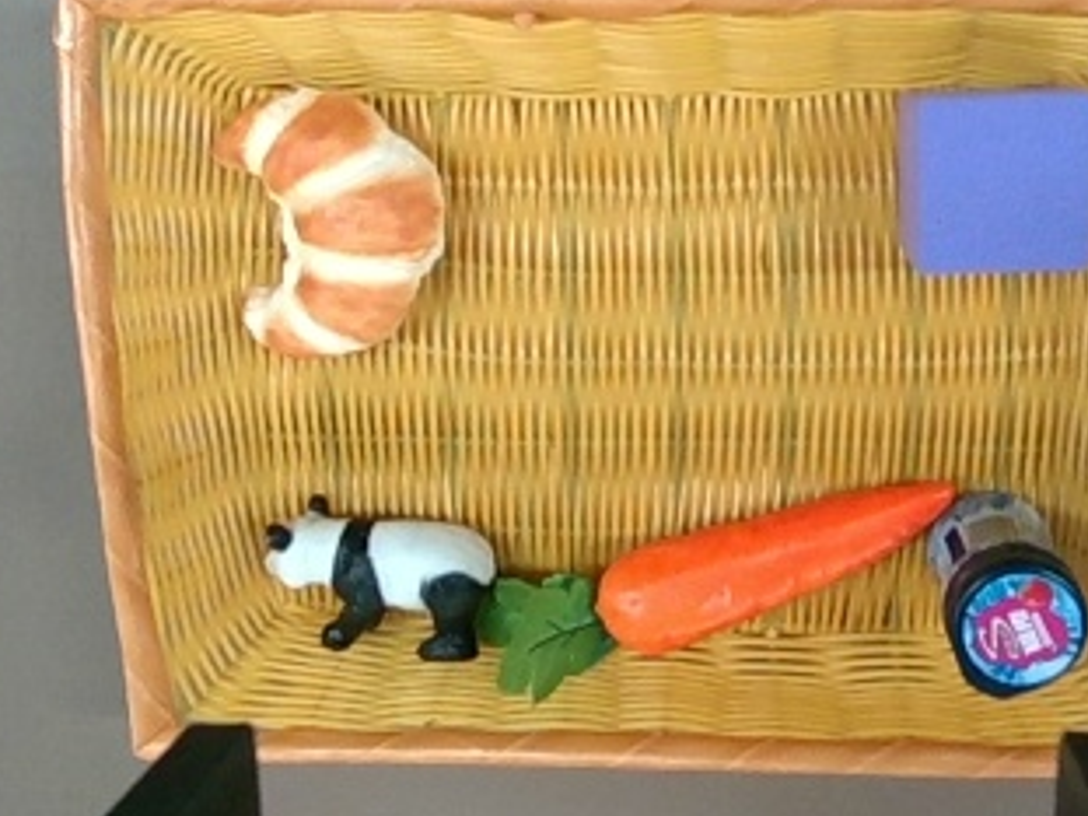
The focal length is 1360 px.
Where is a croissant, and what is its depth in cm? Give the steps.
Pixel: (355, 187)
Edge pixels: (315, 93), (359, 348)
Span in the image = √((359 − 315)² + (348 − 93)²) = 259 px
Real span ≈ 9.4 cm
Distance = focal length × real span ÷ span in the image = 1360 × 9.4 ÷ 259 = 49.4 cm
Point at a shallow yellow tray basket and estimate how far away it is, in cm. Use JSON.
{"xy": [673, 327], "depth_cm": 53.4}
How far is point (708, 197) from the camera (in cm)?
52.6
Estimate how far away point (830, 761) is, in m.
0.490
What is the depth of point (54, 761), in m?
0.572
